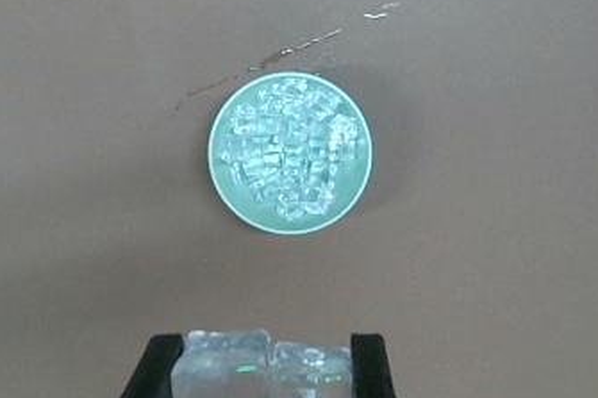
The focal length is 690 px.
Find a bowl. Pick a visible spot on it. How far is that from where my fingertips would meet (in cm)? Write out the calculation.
Where the fingertips would meet: at (265, 370), depth: about 16.4 cm
Bowl: at (288, 154), depth: about 59.2 cm
Ahead = object depth - fingertip depth = 59.2 - 16.4 = 42.8 cm
Right of the fingertips: about -0.9 cm
Down from the fingertips: about -2.9 cm
Straight-line distance = sqrt(ahead^2 + right^2 + down^2) = sqrt(42.8^2 + (-0.9)^2 + (-2.9)^2) = 42.9 cm
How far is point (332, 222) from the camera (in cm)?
57.5
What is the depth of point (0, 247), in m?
0.628
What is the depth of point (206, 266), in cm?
63.0
